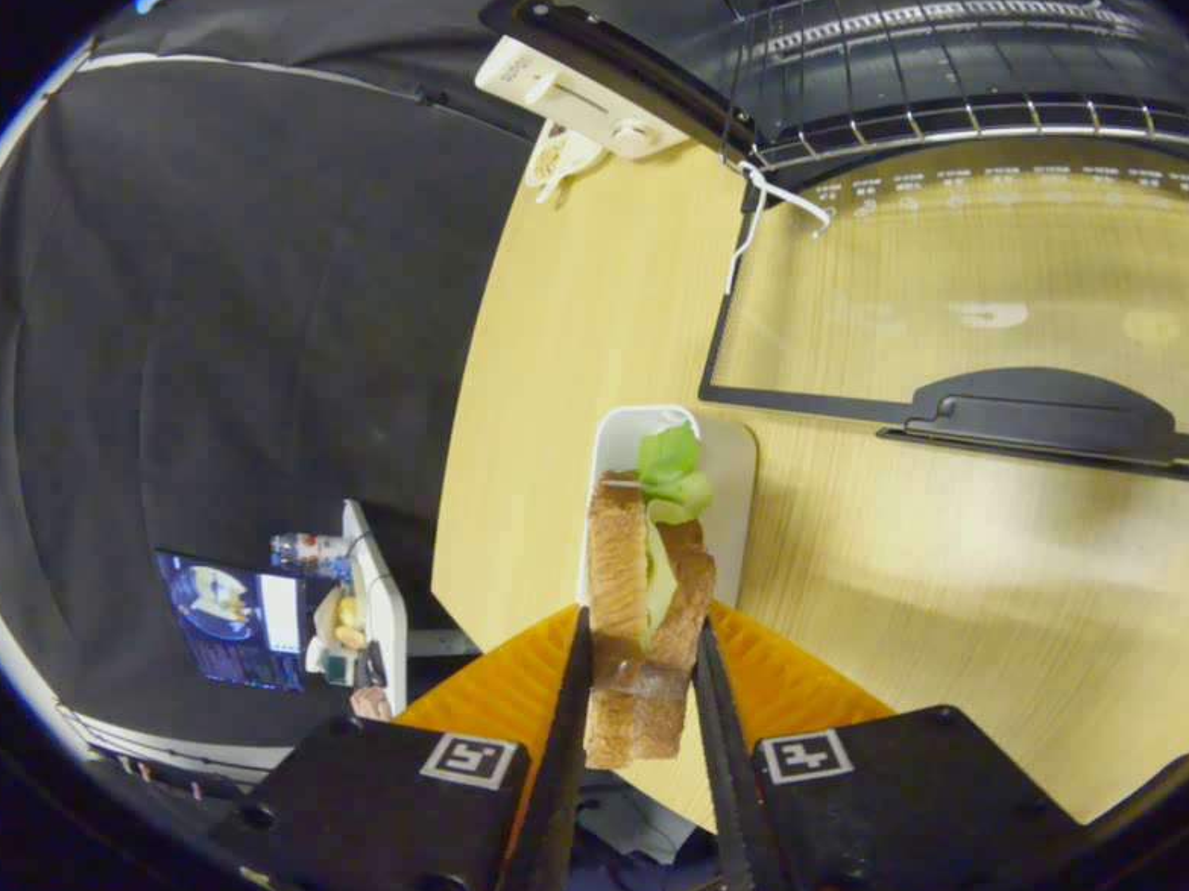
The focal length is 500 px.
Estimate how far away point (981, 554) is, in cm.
14.8
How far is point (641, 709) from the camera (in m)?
0.116
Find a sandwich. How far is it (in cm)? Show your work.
Pixel: (637, 658)
Edges: (587, 596), (710, 597)
Size in the image = sqrt((710 - 587)^2 + (597 - 596)^2) = 123 px
Actual size: about 3.2 cm
Distance from the camera = focal length * actual size / size in the image = 500 * 3.2 / 123 = 13.0 cm
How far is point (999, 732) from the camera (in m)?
0.118
